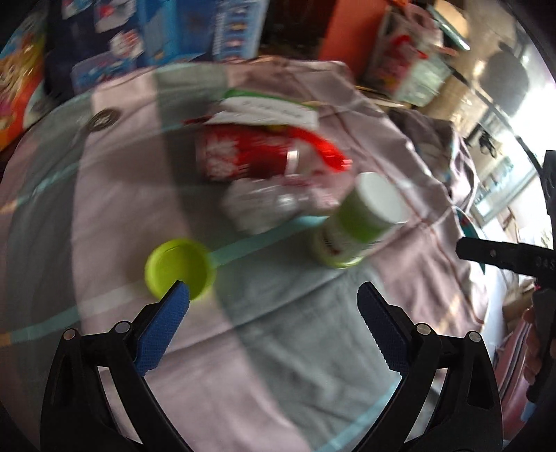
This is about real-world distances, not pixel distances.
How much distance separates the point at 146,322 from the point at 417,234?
0.31 meters

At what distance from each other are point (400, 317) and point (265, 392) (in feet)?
0.41

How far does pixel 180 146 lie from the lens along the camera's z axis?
9.69 inches

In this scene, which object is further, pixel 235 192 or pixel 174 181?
pixel 174 181

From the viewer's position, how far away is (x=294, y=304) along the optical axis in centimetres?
17.6

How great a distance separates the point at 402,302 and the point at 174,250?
0.793 feet

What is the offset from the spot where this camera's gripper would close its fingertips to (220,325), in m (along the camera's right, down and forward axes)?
(-0.041, 0.044, 0.024)

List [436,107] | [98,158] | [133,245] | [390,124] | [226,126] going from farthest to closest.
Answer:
[436,107] > [390,124] > [98,158] > [226,126] > [133,245]

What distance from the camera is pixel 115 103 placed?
0.28 metres

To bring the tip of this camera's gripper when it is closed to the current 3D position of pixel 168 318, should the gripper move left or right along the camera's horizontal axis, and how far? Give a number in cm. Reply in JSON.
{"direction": "left", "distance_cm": 4.8}

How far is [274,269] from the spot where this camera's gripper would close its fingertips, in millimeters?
59

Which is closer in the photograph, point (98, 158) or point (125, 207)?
point (125, 207)

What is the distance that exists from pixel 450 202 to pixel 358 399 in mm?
353

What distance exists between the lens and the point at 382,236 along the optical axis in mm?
151

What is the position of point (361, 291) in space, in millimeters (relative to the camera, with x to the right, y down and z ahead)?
(49, 36, 106)

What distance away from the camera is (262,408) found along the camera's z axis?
0.12 meters

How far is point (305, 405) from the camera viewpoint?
130mm

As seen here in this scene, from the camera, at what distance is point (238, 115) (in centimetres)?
20.0

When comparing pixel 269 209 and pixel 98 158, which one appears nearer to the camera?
pixel 269 209

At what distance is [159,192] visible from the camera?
0.21m

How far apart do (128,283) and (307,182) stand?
19.4 centimetres

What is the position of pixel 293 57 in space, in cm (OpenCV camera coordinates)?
(7.4, -56.9, 55.4)

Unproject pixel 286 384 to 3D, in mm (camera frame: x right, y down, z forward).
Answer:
(12, 127, 138)

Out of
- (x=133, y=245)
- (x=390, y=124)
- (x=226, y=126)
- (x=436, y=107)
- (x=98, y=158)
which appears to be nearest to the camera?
(x=133, y=245)

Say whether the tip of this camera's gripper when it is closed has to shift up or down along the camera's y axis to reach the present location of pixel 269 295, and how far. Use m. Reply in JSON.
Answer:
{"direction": "down", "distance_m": 0.024}

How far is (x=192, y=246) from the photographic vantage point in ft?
0.58

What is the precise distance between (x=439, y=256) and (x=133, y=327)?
1.140 ft
